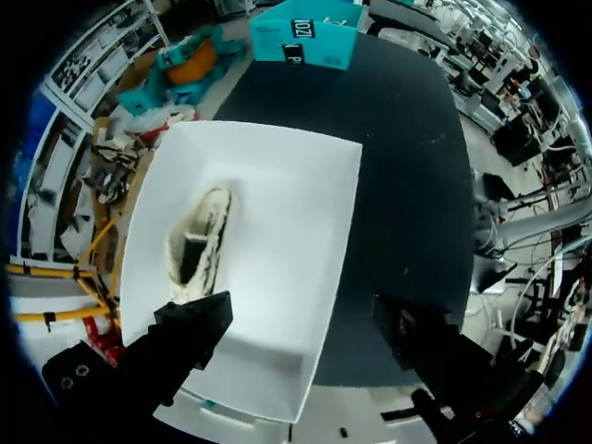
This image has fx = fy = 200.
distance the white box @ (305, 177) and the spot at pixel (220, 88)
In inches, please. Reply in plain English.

I'd say 68.8 inches.

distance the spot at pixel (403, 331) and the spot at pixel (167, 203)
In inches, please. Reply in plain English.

I'd say 14.5 inches.

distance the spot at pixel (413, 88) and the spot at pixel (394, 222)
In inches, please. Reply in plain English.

I'd say 18.9 inches.

